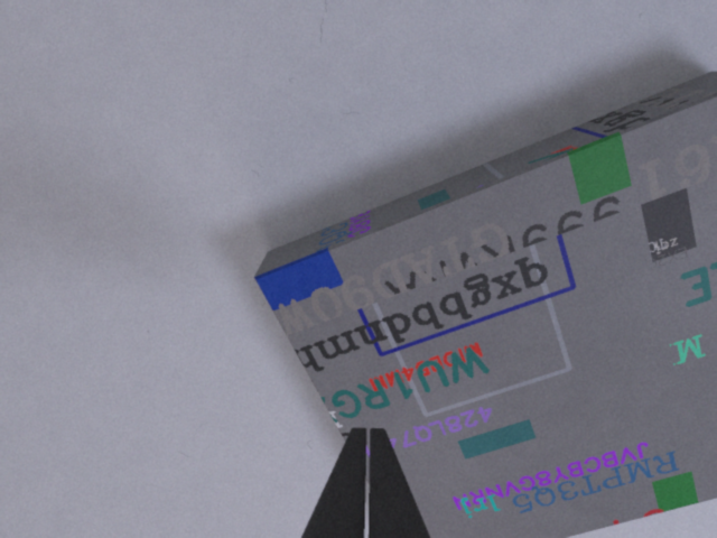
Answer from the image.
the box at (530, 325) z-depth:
147 mm
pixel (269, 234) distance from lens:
162 mm
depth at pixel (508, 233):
136 mm
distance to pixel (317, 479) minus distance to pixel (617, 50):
66 mm
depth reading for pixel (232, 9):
136 mm
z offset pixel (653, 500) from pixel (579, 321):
28 mm
